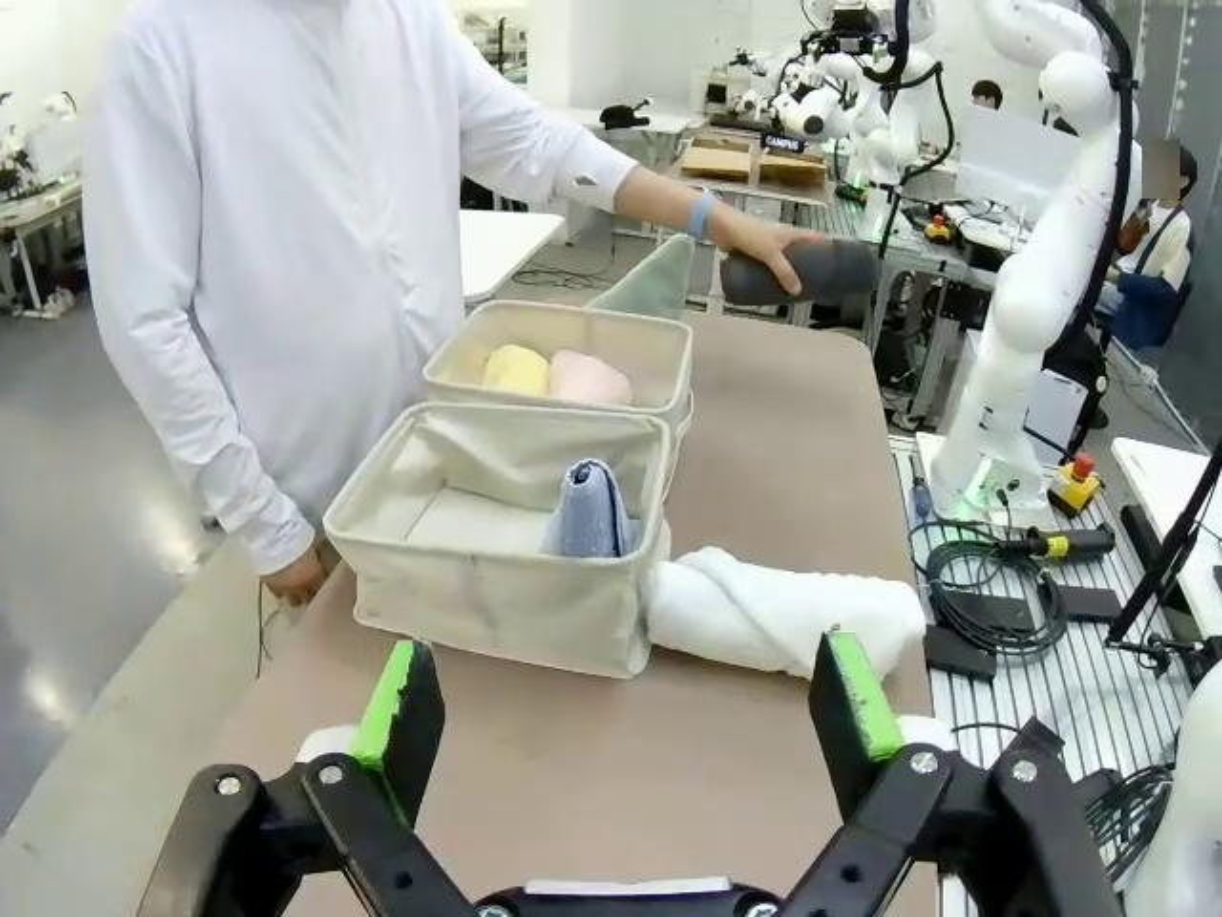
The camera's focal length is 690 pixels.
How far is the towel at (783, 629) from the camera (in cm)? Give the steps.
True size ≈ 8.5 cm
Endpoints: (777, 669), (794, 573)
Size in the image = √((794 - 777)² + (669 - 573)²) = 97 px
Depth = focal length · true size / size in the image = 690 · 8.5 / 97 = 60.5 cm
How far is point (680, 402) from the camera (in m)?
0.73
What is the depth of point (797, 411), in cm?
95.4
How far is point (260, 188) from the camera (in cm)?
58.8
